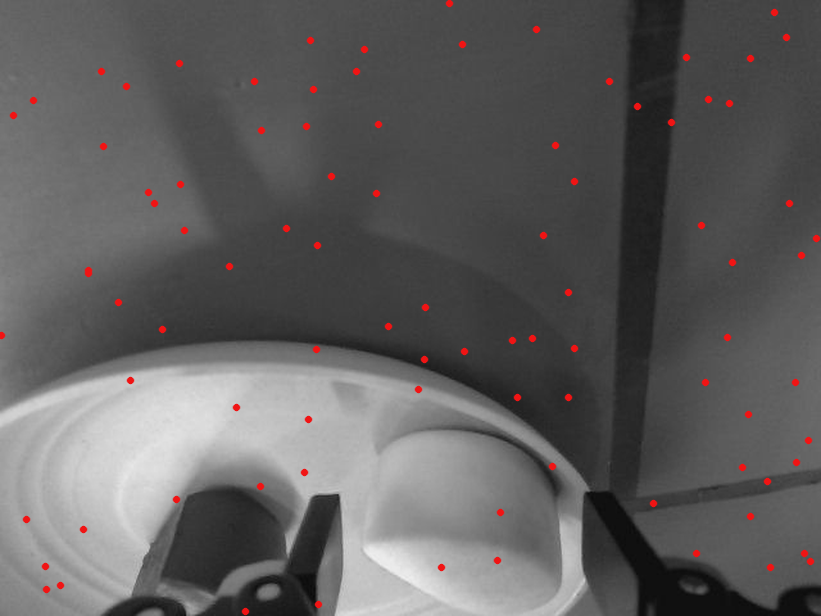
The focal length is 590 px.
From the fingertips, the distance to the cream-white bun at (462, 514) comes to 1.2 centimetres.
